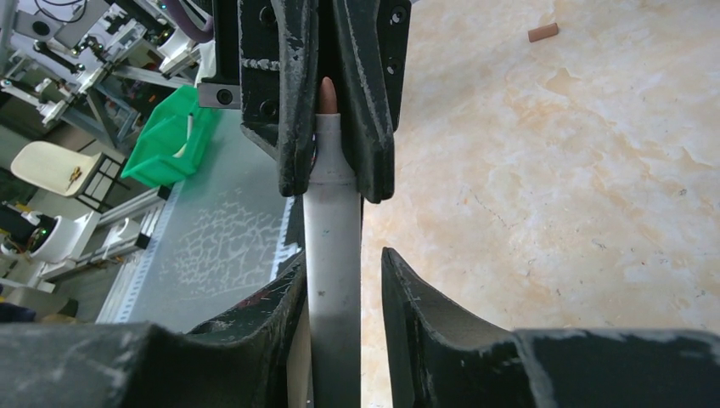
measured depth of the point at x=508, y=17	481mm.
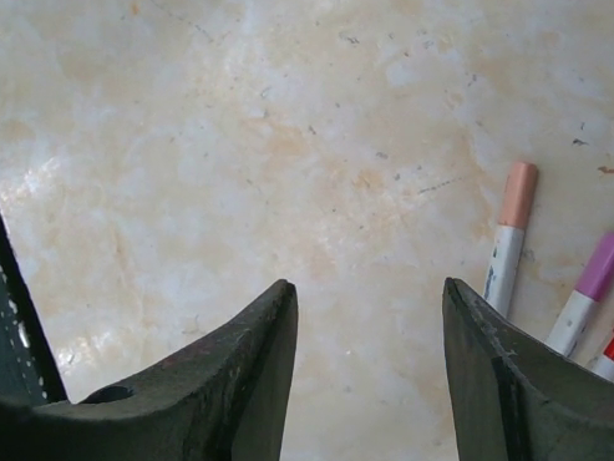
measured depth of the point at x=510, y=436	73mm.
